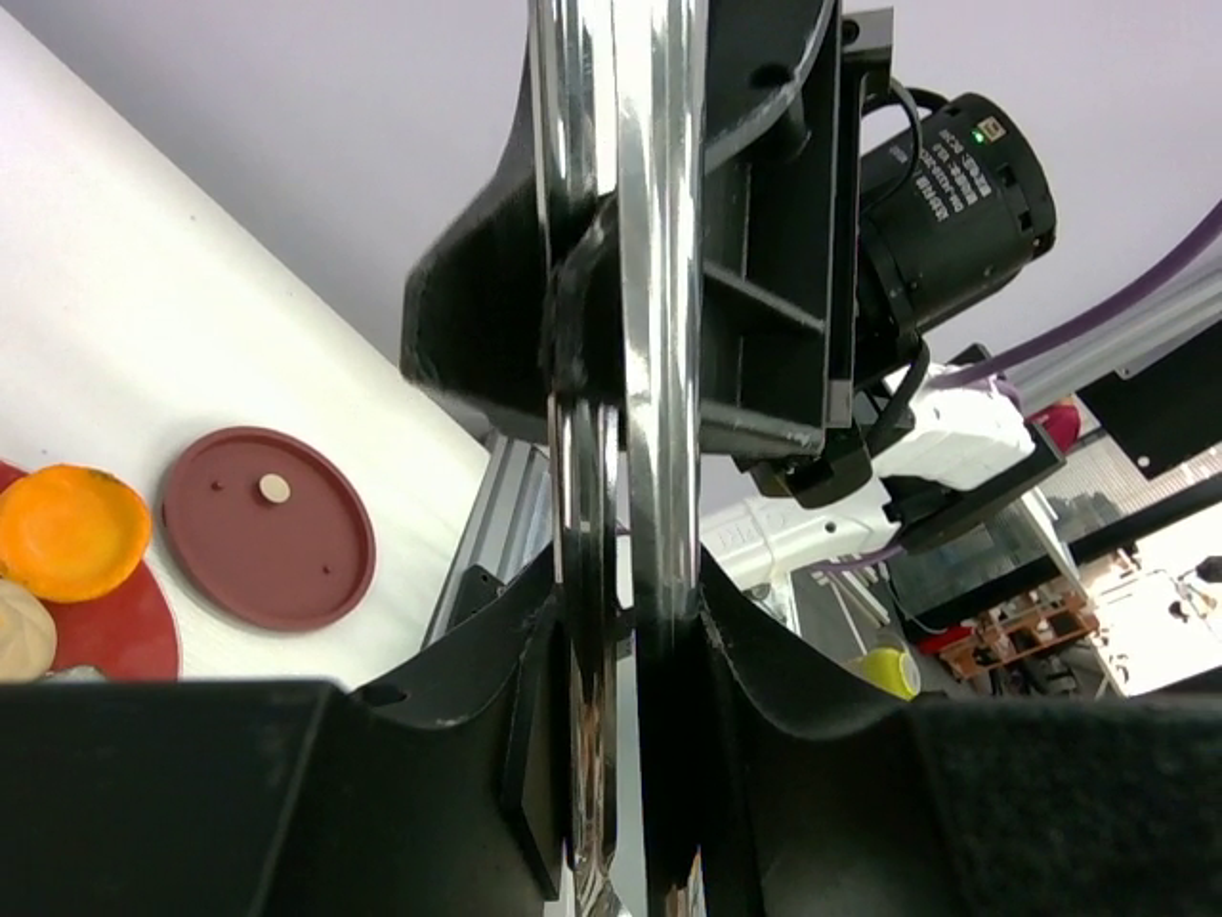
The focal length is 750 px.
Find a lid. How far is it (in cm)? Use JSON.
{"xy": [270, 530], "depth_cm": 48.2}
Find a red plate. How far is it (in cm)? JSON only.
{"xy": [121, 635], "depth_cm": 36.0}
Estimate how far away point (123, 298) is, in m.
0.49
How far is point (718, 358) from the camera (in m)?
0.13
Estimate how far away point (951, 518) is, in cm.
47.2
